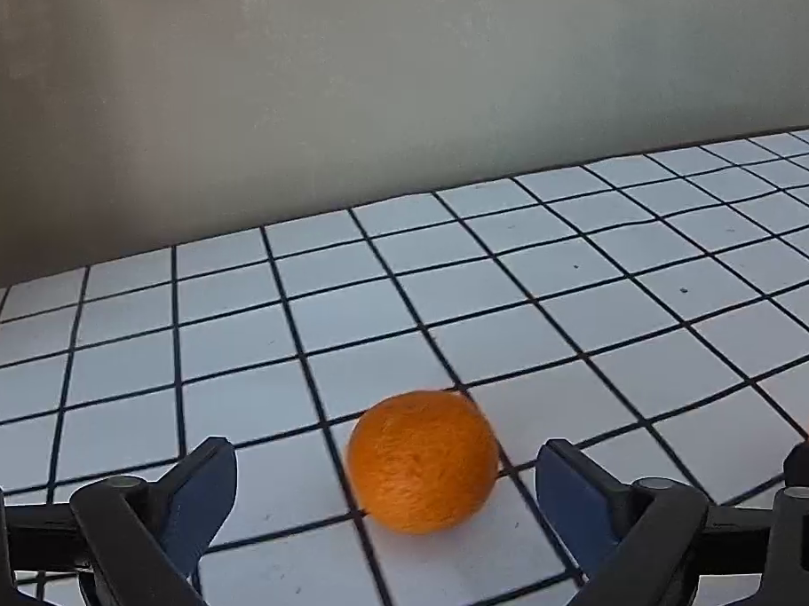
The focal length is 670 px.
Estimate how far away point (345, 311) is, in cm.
26.7
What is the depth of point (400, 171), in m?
0.39
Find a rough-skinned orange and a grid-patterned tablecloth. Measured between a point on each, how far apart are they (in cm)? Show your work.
Rough-skinned orange: at (421, 460), depth: about 15.8 cm
Grid-patterned tablecloth: at (699, 247), depth: about 28.8 cm
Offset in the image plane: about 15.1 cm
Depth offset = 28.8 - 15.8 = 13.0 cm
Total distance = sqrt(offset in the image plane^2 + depth offset^2) = sqrt(15.1^2 + 13.0^2) = 19.9 cm
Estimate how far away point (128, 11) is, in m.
0.30
